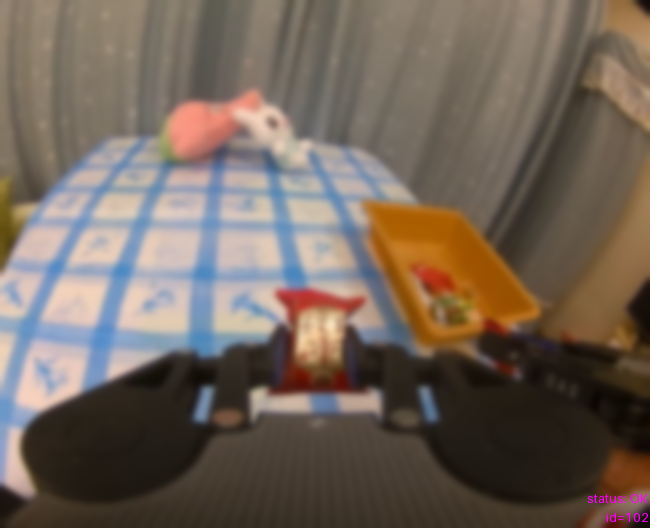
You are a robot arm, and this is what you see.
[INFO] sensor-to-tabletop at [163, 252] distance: 38.9 cm
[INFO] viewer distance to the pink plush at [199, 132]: 54.5 cm
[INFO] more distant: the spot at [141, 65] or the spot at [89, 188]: the spot at [141, 65]
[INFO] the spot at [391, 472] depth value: 4.4 cm
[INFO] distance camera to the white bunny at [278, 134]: 59.1 cm
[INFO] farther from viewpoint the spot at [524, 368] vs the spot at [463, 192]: the spot at [463, 192]
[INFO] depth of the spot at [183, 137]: 52.9 cm
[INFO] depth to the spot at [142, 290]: 33.2 cm
